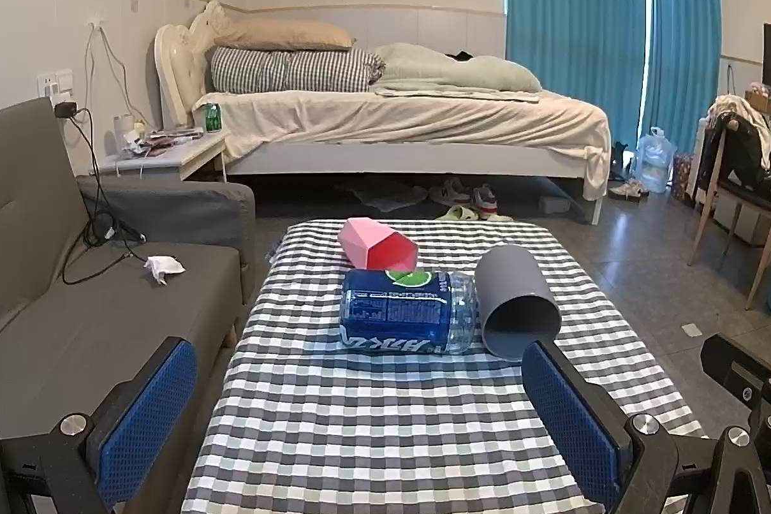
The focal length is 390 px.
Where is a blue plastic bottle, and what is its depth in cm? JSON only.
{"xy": [422, 311], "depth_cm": 30.4}
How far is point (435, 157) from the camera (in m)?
1.690
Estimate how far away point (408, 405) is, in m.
0.278
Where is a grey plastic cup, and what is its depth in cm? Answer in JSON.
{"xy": [518, 308], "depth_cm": 35.9}
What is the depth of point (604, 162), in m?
1.633
